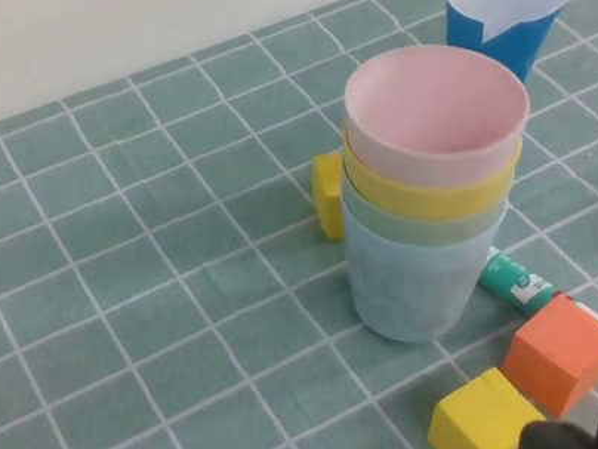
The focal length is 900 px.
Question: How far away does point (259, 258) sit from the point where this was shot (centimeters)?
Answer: About 51.6 cm from the camera.

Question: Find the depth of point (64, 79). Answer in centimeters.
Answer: It's about 60.9 cm away.

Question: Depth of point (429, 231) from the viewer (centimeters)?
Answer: Roughly 39.3 cm.

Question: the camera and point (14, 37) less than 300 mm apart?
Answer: no

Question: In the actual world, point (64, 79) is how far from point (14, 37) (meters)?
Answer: Somewhere around 0.049 m.

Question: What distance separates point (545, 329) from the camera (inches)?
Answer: Maybe 17.2 in.

